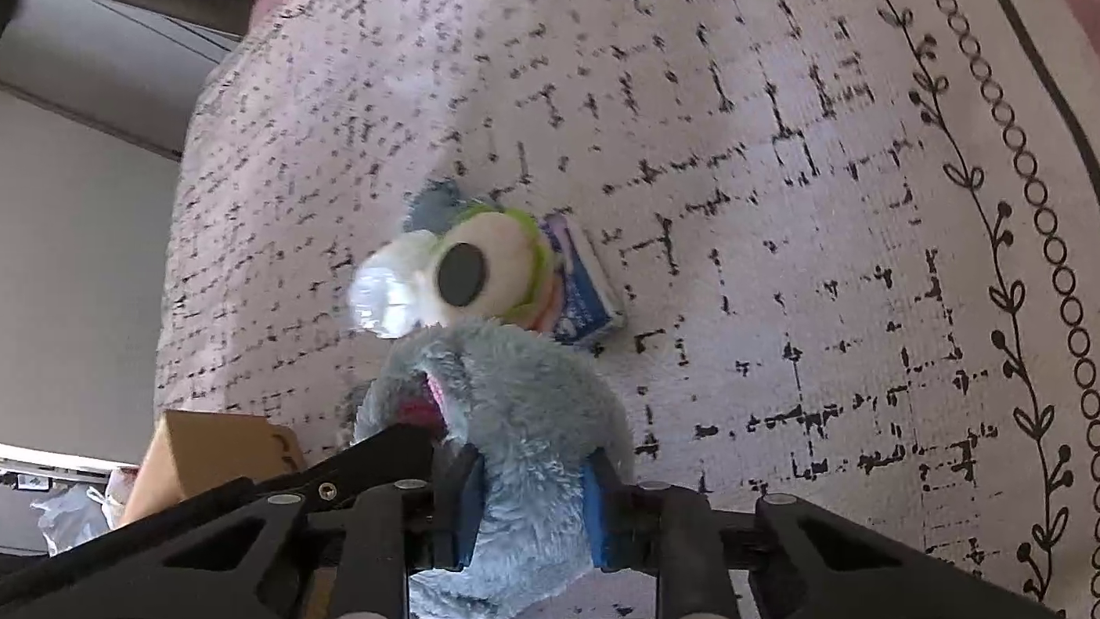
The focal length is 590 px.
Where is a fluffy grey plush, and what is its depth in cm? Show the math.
Position in the image: (528, 401)
Edges: (458, 325), (545, 597)
Size in the image = √((545 − 458)² + (597 − 325)²) = 286 px
Physical size ≈ 7.3 cm
Depth = focal length × physical size / size in the image = 590 × 7.3 / 286 = 15.1 cm
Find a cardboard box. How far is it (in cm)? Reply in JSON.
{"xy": [197, 454], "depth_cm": 29.7}
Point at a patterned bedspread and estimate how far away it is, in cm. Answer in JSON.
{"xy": [832, 128], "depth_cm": 20.0}
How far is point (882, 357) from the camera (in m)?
0.18
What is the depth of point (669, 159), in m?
0.23
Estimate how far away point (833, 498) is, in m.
0.18
